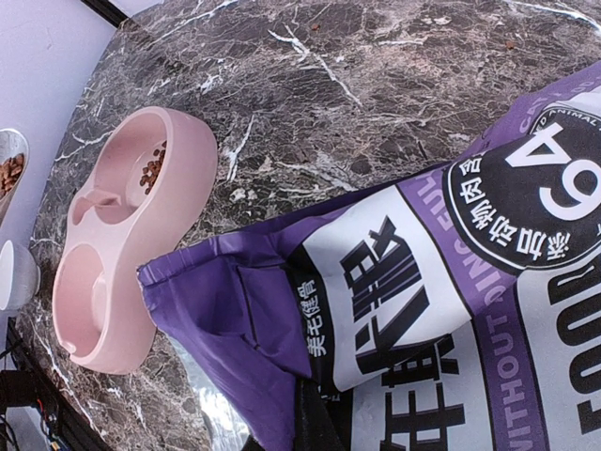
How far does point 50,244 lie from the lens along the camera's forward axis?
435 mm

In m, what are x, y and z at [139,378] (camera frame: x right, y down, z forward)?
(-0.160, 0.159, 0.286)

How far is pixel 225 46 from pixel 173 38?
0.451ft

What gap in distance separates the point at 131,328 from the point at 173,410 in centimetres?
8.8

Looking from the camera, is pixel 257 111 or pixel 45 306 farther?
pixel 45 306

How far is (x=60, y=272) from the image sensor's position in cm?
30.9

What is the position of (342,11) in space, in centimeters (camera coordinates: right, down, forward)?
(5.4, -22.9, 29.0)

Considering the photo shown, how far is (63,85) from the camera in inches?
20.14

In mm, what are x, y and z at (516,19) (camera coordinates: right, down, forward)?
(211, -194, 207)

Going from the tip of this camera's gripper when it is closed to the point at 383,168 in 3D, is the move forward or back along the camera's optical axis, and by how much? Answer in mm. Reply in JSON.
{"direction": "forward", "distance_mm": 140}

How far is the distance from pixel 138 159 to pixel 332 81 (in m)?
0.237

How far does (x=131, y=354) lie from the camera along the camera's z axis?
0.902ft

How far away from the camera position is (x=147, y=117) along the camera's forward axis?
1.002 feet

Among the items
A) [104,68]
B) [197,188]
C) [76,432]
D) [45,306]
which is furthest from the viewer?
[104,68]

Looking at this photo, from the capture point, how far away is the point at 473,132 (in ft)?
0.684

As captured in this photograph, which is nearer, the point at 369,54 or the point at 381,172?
the point at 381,172

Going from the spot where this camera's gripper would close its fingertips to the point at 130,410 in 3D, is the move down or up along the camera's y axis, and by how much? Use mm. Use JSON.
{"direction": "down", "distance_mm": 149}

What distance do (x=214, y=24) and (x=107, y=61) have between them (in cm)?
29.9

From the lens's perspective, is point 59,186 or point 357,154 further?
point 59,186

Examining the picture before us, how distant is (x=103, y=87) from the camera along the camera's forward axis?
48.2cm

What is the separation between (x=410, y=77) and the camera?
24.0 cm

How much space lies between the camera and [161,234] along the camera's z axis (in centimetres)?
28.1

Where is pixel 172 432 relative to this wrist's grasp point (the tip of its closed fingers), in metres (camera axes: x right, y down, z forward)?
(-0.117, 0.148, 0.161)

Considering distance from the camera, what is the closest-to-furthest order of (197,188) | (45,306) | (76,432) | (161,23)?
(197,188) → (76,432) → (45,306) → (161,23)

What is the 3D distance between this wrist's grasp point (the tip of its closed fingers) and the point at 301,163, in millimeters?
199

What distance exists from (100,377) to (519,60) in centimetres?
54.5

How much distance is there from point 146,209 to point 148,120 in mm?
113
